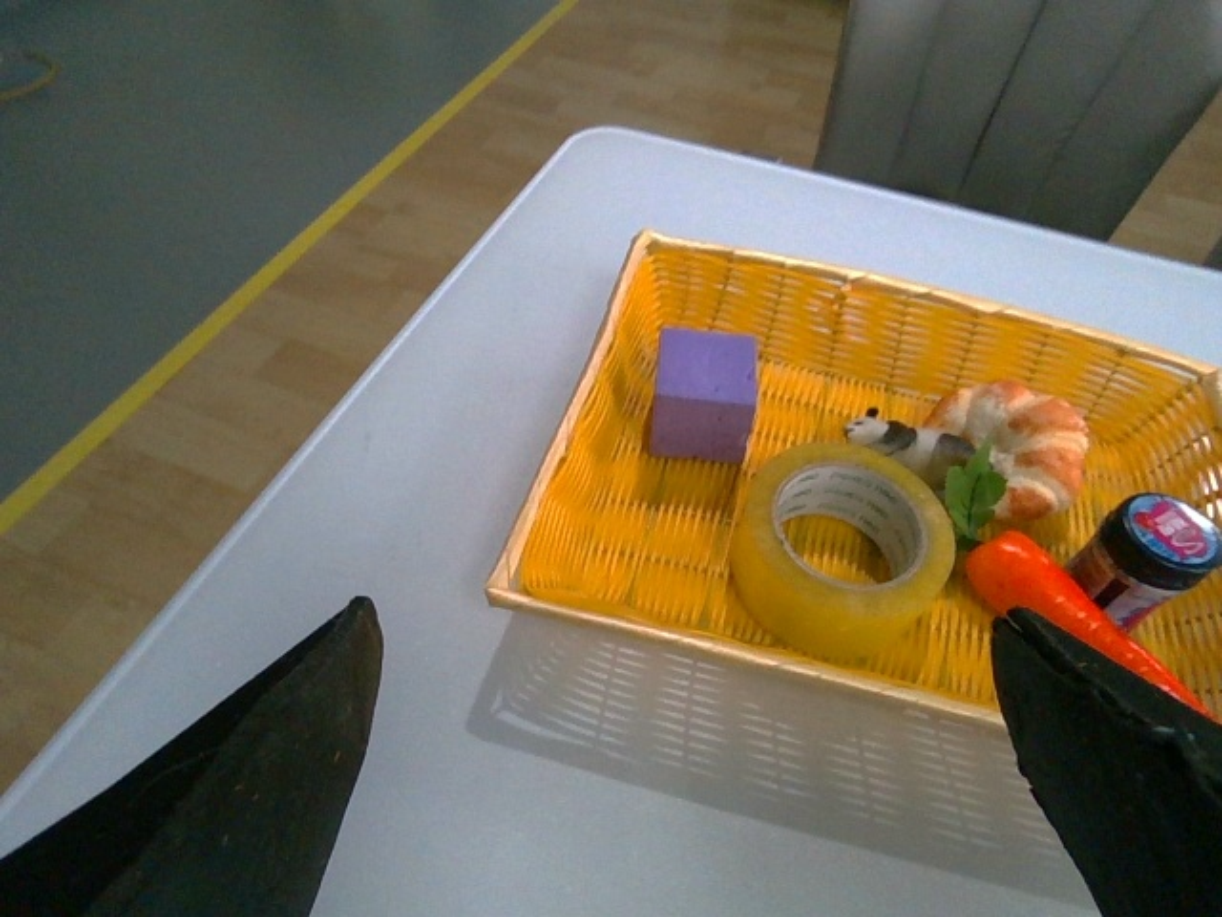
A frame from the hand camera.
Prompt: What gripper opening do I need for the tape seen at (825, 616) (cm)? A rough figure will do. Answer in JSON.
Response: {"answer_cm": 10}

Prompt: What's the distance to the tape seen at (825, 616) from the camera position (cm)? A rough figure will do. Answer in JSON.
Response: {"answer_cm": 37}

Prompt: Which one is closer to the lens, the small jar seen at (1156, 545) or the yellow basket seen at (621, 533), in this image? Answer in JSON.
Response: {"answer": "small jar"}

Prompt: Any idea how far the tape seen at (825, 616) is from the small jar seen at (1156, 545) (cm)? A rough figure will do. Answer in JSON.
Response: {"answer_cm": 16}

